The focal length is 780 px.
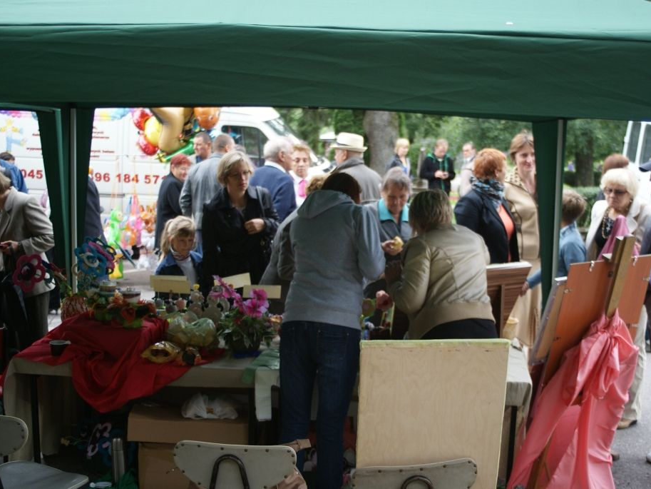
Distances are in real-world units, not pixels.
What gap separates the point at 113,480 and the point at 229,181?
2.06 m

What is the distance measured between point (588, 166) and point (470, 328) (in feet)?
41.3

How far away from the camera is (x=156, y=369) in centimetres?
350

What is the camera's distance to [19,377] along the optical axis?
3.64m

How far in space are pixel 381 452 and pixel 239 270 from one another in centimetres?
276

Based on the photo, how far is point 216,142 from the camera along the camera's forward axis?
272 inches

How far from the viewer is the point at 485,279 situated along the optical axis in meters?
3.50

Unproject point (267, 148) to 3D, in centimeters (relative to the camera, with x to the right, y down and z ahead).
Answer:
(-48, -79, 644)

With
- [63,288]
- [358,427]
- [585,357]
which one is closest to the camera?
[358,427]

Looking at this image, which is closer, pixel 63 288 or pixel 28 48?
pixel 28 48

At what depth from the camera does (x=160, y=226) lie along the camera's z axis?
715 cm

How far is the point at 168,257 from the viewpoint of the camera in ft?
15.6

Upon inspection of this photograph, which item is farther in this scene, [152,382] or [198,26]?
[152,382]

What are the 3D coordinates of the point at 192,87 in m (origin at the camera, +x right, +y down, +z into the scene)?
(-0.47, -0.55, 2.76)

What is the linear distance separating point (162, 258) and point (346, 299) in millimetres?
2063

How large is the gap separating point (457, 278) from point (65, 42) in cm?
184

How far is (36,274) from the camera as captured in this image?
4.14 m

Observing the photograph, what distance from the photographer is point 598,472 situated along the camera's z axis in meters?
3.36

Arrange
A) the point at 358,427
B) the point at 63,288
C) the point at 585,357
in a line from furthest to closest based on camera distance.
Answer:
the point at 63,288 > the point at 585,357 > the point at 358,427

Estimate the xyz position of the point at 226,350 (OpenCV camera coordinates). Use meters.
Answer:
(-0.47, 0.50, 3.74)

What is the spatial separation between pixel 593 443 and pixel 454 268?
0.96 metres

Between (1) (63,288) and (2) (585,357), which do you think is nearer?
(2) (585,357)

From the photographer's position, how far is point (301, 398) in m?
3.33
